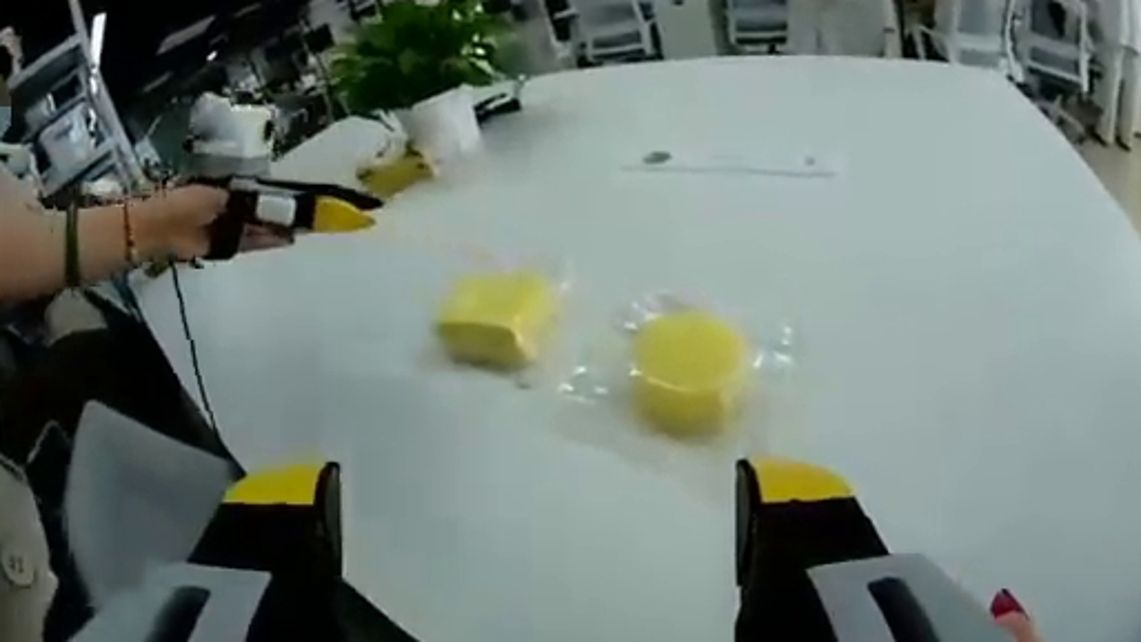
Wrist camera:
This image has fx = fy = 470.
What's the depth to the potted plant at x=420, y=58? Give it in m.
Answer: 0.752 meters
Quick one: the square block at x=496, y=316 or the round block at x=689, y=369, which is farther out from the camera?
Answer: the square block
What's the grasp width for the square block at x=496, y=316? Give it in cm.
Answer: 9.6 centimeters
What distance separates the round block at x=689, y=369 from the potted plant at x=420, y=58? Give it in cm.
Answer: 70.2 centimeters
